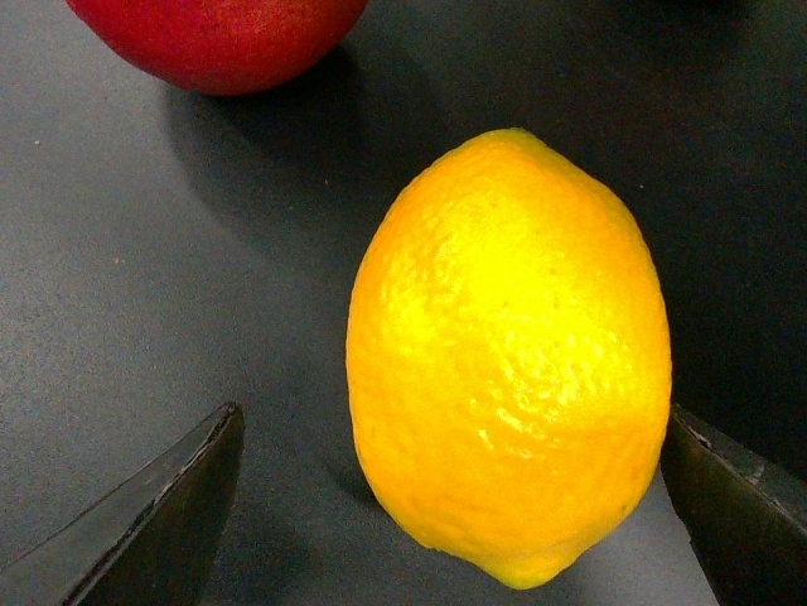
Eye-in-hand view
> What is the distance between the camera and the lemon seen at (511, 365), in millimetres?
78
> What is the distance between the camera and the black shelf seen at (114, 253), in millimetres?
149
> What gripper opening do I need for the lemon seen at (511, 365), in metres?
0.065
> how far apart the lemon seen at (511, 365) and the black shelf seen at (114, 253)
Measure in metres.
0.128
